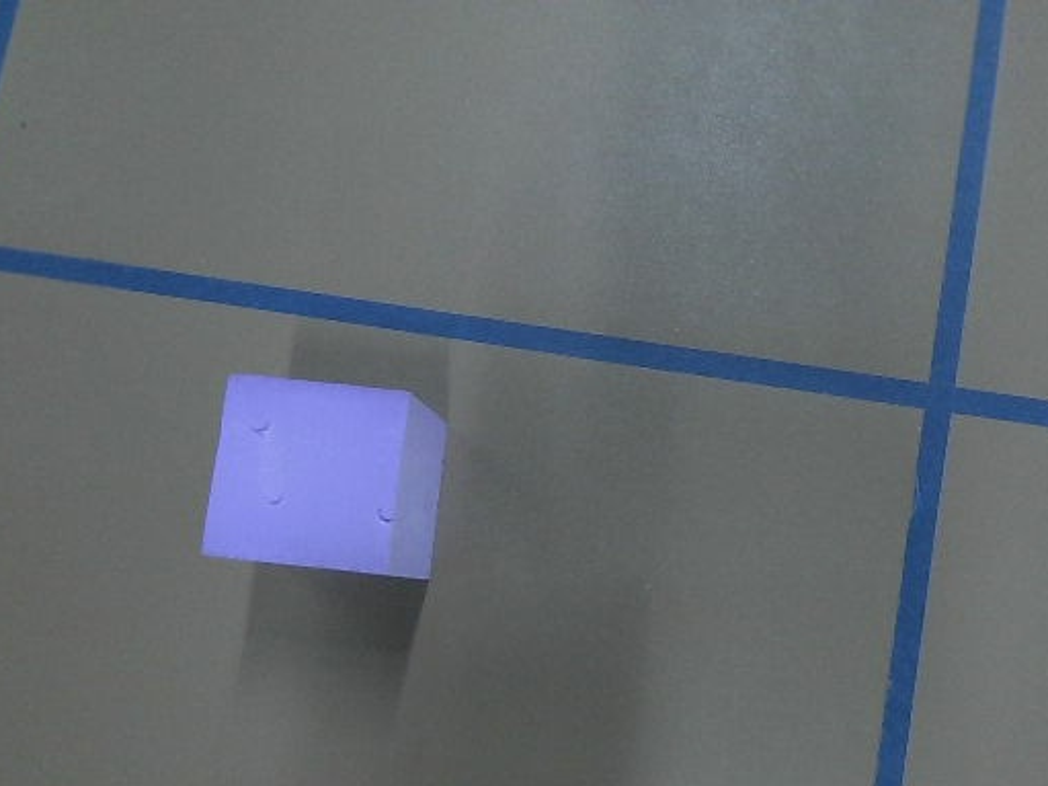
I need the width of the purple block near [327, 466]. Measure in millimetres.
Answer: 78
